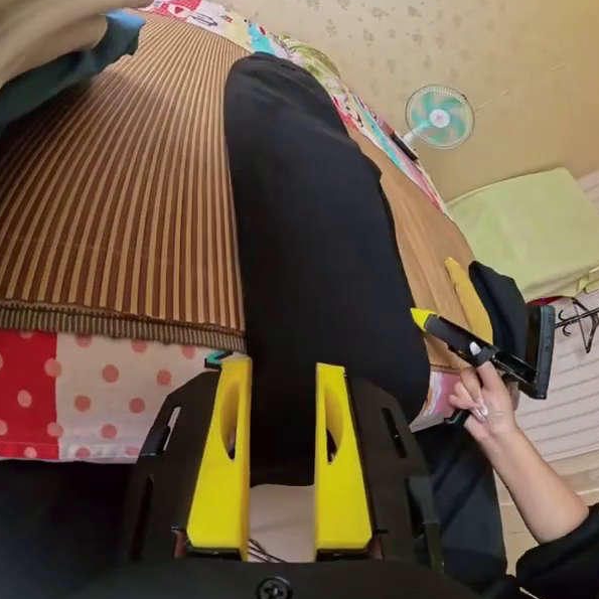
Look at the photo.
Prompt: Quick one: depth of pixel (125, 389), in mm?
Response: The depth is 125 millimeters.

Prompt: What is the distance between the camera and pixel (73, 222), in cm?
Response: Estimated at 13.6 centimeters.

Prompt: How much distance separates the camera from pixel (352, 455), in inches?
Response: The depth is 2.9 inches.

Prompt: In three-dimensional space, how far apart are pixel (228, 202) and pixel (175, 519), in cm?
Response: About 23.3 centimeters, straight-line.

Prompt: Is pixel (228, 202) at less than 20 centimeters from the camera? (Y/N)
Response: N

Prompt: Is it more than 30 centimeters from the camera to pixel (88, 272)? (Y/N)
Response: N

